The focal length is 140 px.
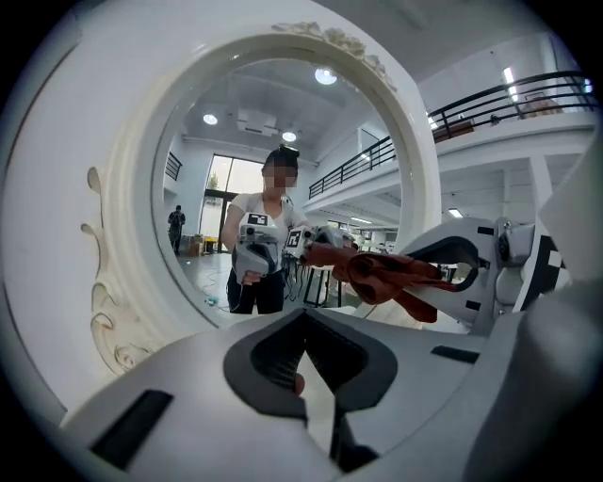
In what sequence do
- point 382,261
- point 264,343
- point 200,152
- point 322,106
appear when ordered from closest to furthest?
point 264,343 → point 382,261 → point 322,106 → point 200,152

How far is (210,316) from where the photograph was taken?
0.150m

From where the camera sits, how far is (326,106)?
3159 millimetres

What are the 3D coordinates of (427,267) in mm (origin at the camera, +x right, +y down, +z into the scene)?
(120, 28, 112)

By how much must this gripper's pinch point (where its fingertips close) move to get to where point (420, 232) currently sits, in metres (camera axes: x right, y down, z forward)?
(0.231, -0.065, 0.135)

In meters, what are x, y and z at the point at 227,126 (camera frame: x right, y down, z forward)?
(-2.663, -3.905, 3.821)

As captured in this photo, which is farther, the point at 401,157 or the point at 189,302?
the point at 401,157

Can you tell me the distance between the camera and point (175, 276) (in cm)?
12.9

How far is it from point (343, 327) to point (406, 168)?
1.166ft

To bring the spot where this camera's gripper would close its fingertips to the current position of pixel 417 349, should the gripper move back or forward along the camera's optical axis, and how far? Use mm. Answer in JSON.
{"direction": "back", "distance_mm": 69}

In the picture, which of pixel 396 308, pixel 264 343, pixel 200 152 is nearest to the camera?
pixel 264 343

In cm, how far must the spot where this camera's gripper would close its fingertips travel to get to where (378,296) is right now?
5.6

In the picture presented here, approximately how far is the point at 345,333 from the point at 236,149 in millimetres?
6848

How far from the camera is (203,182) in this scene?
4.621m

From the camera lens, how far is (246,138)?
4.554 metres

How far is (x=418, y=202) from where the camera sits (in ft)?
0.825

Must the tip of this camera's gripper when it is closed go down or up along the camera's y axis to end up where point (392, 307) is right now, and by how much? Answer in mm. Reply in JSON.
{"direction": "down", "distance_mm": 78}

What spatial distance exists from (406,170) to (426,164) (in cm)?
5.1

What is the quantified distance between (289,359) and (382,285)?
9.4 cm

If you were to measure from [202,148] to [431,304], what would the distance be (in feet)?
22.963

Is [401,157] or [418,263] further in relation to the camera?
[401,157]

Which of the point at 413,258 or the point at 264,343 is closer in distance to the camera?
the point at 264,343

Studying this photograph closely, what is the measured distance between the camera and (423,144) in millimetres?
241

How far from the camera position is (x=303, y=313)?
0.100 meters

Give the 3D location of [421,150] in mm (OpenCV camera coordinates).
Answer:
(261, -198, 232)

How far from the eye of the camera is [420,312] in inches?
4.69

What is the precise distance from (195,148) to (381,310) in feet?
22.827
